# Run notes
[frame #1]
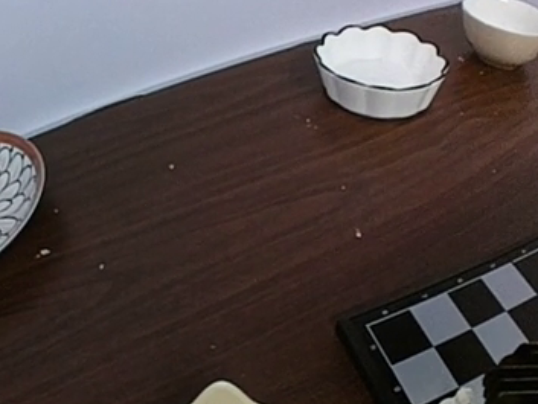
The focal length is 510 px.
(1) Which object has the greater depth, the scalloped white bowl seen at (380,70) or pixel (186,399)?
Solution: Probably the scalloped white bowl seen at (380,70).
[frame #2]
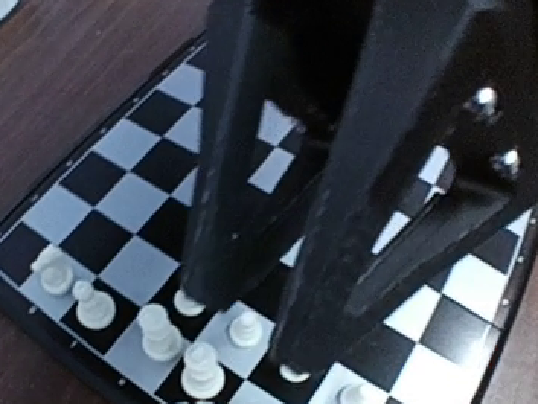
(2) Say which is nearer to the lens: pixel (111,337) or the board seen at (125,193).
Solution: Pixel (111,337) sits closer.
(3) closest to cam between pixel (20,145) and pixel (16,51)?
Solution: pixel (20,145)
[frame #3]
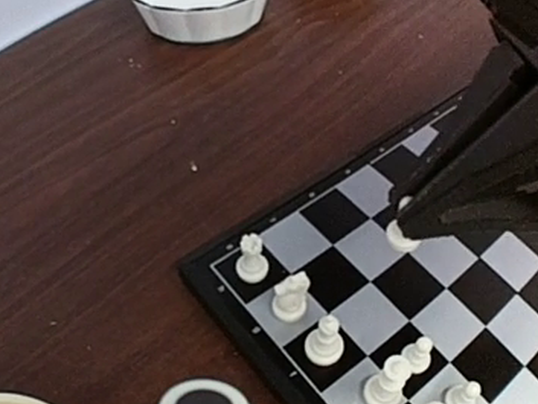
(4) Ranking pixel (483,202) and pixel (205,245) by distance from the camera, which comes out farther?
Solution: pixel (205,245)
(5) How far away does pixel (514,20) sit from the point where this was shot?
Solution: Depth: 12.6 cm.
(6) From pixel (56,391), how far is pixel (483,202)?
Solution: My estimate is 23.5 cm.
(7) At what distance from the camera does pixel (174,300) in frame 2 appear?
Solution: It's roughly 24.9 cm from the lens.
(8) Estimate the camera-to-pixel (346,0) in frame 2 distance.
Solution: I'd estimate 10.8 cm.
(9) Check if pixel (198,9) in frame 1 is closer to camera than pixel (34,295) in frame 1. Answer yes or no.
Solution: no
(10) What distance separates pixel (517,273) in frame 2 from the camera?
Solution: Looks like 27.5 cm.
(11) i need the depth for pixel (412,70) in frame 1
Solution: About 55.1 cm from the camera.
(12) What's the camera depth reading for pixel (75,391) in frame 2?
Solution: Looks like 23.7 cm.
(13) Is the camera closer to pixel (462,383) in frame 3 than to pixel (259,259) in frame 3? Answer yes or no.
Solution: yes
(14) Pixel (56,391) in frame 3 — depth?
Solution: It's roughly 25.3 cm from the lens.
